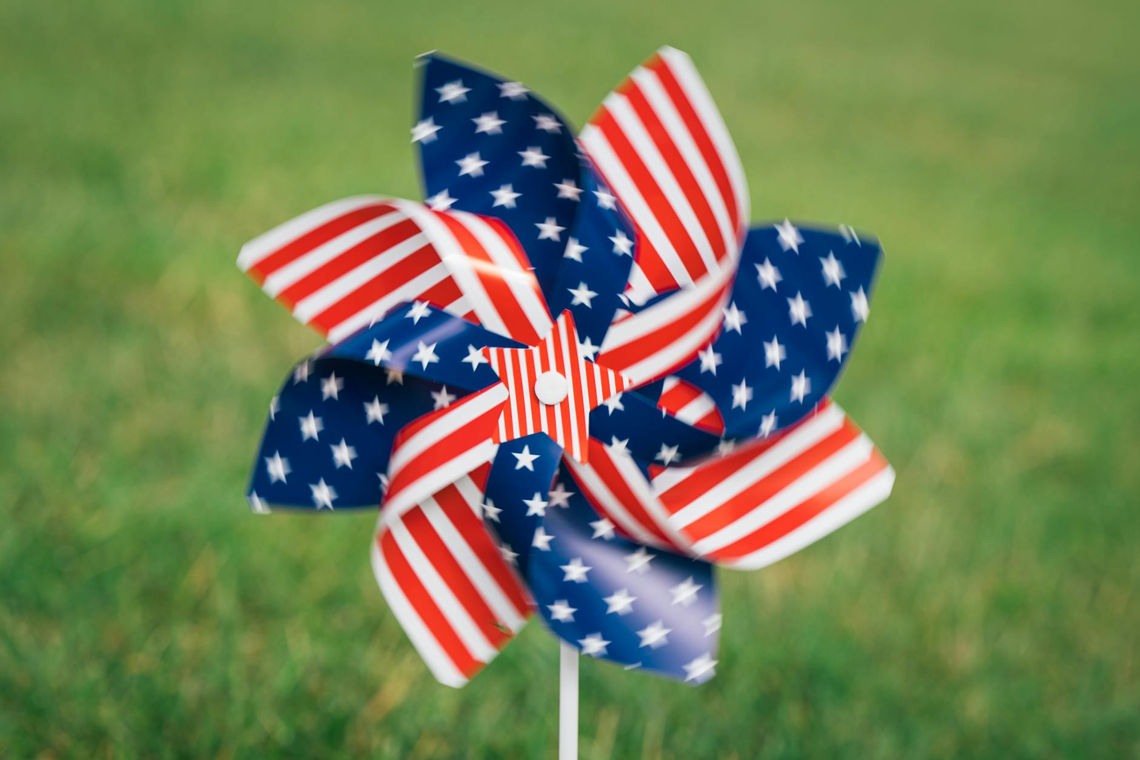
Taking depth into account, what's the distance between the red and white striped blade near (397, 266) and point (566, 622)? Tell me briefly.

About 11.5 centimeters, straight-line.

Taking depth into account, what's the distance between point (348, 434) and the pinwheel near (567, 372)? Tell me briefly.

About 6.5 centimeters, straight-line.

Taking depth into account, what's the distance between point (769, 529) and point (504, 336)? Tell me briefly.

About 9.5 centimeters, straight-line.

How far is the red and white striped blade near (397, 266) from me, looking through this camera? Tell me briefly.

Approximately 47.0 centimeters.

